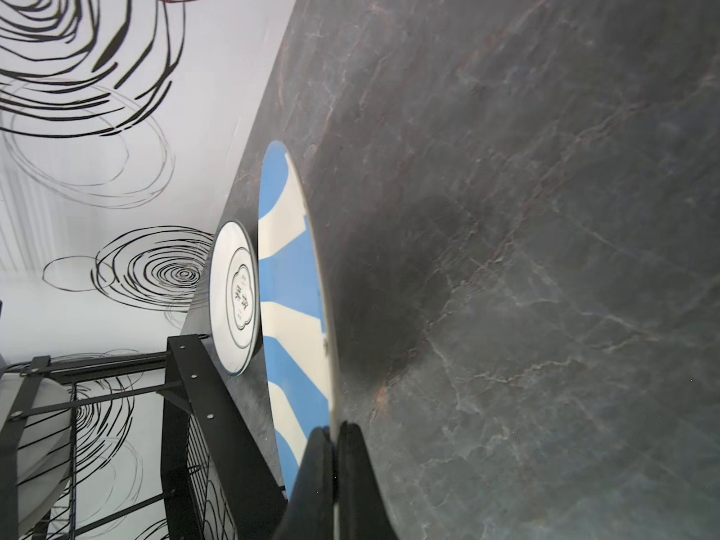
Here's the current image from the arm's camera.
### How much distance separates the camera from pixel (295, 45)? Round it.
32 cm

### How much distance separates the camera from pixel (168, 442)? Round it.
57 cm

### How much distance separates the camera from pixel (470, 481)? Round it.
17 cm

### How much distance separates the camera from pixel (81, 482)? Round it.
70 cm

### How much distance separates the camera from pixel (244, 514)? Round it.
25 cm

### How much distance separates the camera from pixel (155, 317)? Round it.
77 cm

